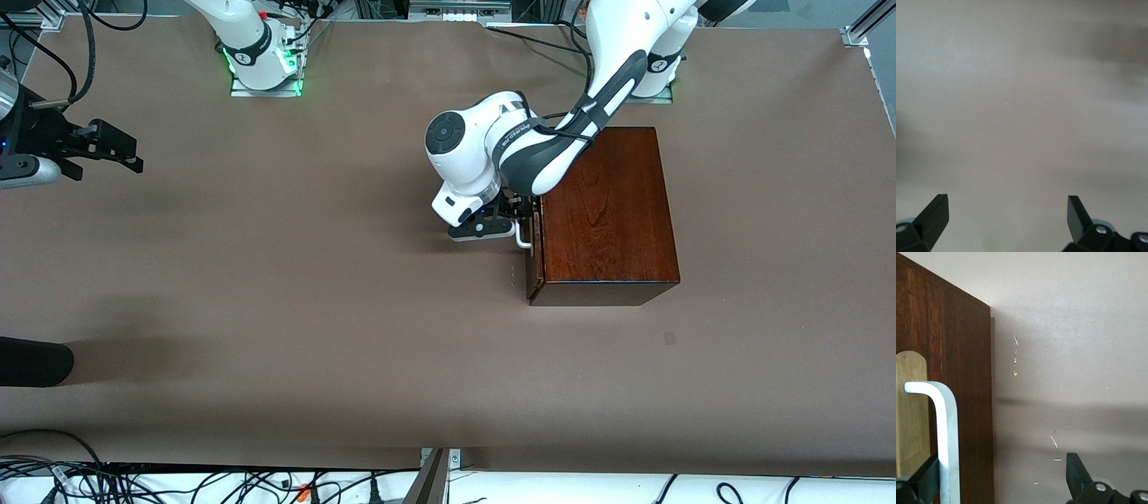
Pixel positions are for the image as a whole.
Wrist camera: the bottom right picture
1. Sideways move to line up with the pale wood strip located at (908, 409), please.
From here, 0.068 metres left.
